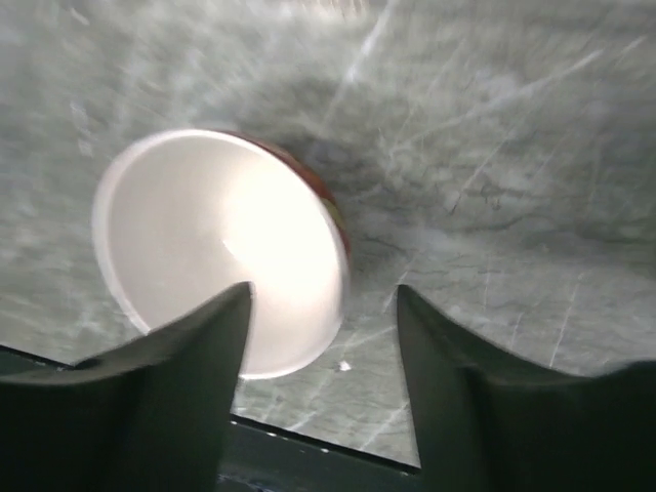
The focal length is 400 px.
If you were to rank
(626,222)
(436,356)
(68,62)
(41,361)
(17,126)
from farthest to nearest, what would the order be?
(41,361) > (17,126) > (68,62) > (626,222) > (436,356)

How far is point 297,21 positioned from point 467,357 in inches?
6.58

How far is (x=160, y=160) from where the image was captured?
0.166 metres

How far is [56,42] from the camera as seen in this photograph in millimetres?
215

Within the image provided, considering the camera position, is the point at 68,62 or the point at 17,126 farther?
the point at 17,126

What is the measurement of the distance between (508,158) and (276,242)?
0.126 metres

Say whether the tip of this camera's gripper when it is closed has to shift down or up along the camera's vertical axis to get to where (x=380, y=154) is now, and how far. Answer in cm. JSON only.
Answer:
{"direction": "up", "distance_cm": 6.3}

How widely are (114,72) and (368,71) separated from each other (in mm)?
138

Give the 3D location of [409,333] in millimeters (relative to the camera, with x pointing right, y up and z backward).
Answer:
(21, -26, -116)

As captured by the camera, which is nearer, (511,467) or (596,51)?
(511,467)

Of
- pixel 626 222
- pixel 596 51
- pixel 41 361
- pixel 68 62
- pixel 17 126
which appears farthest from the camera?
pixel 41 361

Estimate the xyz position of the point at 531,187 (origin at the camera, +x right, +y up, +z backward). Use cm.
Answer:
(9.2, 2.7, -18.8)

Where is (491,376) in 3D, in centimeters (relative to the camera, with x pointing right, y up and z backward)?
(2.6, -2.2, -6.7)

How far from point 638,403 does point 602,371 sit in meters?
0.227

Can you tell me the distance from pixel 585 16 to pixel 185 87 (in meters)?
0.185

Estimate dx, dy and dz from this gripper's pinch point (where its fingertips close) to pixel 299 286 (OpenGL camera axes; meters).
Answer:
(-0.015, -0.005, -0.073)

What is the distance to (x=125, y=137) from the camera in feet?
0.748

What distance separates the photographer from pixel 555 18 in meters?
0.161

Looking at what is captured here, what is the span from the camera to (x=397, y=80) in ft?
0.602

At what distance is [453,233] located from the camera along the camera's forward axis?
0.206m

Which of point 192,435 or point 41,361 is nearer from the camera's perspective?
point 192,435

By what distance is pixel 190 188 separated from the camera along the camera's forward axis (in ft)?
0.648

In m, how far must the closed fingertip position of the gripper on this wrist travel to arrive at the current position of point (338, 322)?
0.023

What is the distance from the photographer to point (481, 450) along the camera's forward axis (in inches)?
2.39

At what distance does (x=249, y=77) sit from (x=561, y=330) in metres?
0.208

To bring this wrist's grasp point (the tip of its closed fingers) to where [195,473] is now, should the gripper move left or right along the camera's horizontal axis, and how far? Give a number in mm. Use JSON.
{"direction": "left", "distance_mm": 28}

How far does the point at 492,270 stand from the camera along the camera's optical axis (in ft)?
0.686
